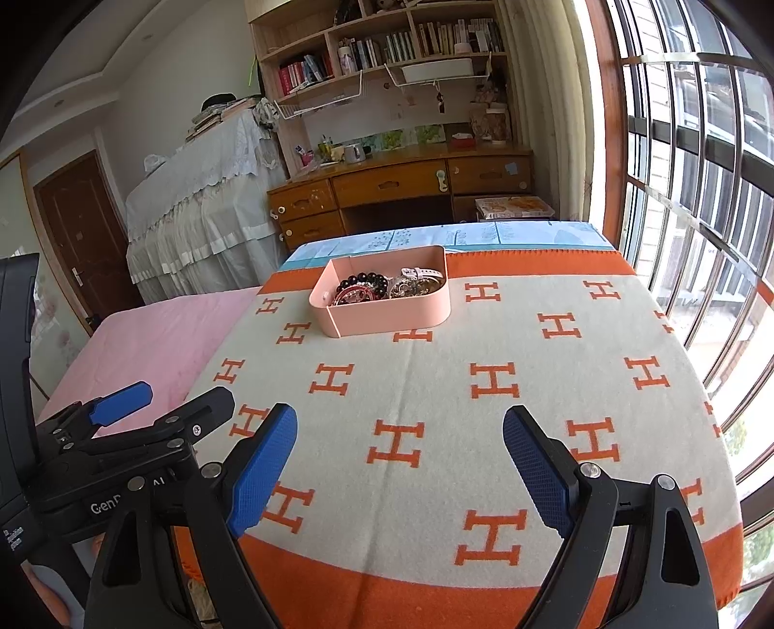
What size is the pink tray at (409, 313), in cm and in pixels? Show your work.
Real span ≈ 18.1 cm
Opposite edges: (309, 300), (447, 284)
Span in the image = sqrt((447 - 309)^2 + (300 - 284)^2) = 139 px
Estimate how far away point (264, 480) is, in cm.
7.8
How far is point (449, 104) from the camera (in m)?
1.22
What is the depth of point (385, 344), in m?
0.35
